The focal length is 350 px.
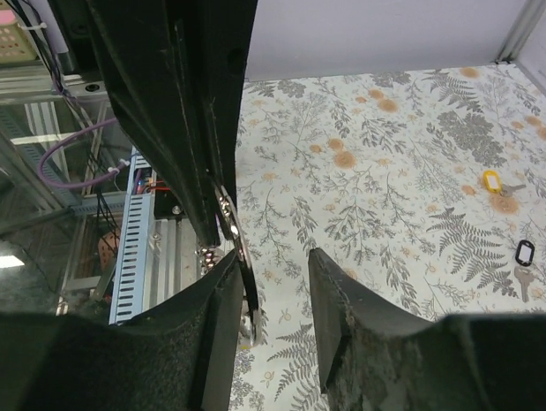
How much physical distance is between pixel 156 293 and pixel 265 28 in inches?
22.30

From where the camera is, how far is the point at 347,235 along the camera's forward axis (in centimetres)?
51.1

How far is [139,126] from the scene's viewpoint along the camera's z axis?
148 mm

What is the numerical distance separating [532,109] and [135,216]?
0.78 meters

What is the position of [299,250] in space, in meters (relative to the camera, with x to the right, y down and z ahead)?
(0.038, 0.065, 0.497)

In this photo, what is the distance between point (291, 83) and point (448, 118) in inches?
12.69

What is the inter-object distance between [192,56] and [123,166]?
1.713 feet

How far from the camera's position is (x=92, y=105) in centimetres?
72.1

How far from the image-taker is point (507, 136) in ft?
2.10

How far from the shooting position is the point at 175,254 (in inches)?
19.43

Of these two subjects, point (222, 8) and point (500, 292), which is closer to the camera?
point (222, 8)

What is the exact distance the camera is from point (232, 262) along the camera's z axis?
4.88 inches

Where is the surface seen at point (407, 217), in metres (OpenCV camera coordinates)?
(0.209, 0.019, 0.530)

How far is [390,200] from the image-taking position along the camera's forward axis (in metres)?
0.55

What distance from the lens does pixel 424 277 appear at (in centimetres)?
47.2

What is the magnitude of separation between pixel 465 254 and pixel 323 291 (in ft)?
1.55

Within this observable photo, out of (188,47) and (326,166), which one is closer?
(188,47)

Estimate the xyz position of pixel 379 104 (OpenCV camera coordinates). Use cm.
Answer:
(21.4, -20.1, 69.0)

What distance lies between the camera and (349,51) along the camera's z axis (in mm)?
784

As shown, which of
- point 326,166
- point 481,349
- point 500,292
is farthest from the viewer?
point 326,166

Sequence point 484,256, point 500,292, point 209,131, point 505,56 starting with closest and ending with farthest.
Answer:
point 209,131 < point 500,292 < point 484,256 < point 505,56

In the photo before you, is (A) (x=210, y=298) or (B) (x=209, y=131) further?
(B) (x=209, y=131)

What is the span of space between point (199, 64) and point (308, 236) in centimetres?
41.0
